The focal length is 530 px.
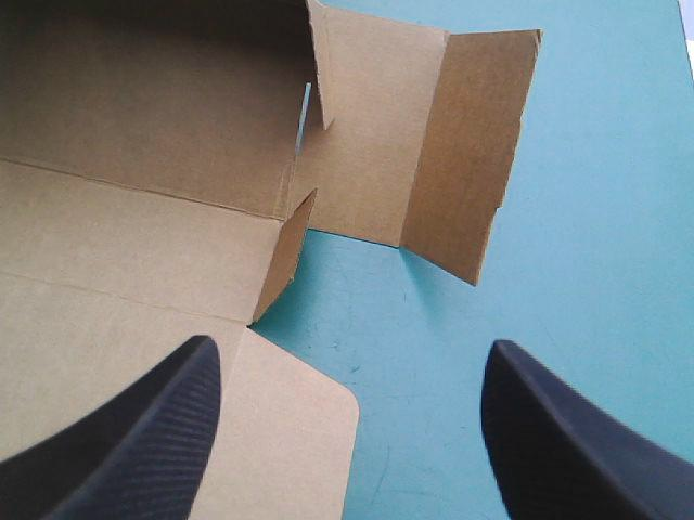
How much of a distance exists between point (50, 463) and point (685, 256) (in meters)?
0.531

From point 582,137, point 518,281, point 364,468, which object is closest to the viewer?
point 364,468

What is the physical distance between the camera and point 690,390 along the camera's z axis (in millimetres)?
420

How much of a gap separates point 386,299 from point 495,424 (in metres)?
0.328

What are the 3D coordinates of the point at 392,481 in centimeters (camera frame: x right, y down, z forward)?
(3.2, 17.1, 37.3)

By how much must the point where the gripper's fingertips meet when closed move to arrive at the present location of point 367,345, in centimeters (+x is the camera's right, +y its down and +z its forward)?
(1.5, 5.4, 29.8)

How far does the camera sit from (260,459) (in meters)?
0.373

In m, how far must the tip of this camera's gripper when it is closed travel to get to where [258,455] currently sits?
0.287

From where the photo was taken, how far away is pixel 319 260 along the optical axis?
45.4cm

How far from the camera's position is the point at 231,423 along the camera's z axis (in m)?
0.383

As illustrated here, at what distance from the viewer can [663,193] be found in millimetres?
511

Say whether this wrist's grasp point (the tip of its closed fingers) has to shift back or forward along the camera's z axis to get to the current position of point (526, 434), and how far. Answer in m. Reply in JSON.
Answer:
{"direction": "back", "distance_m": 0.025}

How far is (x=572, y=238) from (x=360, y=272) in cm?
19.3

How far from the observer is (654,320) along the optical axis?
0.447 meters

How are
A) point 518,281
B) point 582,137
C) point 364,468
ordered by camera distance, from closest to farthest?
point 364,468 → point 518,281 → point 582,137

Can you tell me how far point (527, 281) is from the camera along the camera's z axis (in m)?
0.457

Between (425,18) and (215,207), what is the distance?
333mm

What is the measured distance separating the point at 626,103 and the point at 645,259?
18.5 centimetres

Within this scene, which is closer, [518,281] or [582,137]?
[518,281]

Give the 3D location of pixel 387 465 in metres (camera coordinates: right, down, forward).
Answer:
(0.029, 0.162, 0.378)

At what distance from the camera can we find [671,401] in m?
0.415

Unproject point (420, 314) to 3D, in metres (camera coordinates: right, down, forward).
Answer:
(0.060, 0.065, 0.435)

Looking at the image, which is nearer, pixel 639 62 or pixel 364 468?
pixel 364 468

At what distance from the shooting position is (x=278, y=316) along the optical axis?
42.6 centimetres

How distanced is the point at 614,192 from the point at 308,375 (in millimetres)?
333

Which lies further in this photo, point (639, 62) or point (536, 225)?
point (639, 62)

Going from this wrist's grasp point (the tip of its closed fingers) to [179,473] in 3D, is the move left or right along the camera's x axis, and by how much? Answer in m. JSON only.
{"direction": "left", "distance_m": 0.031}
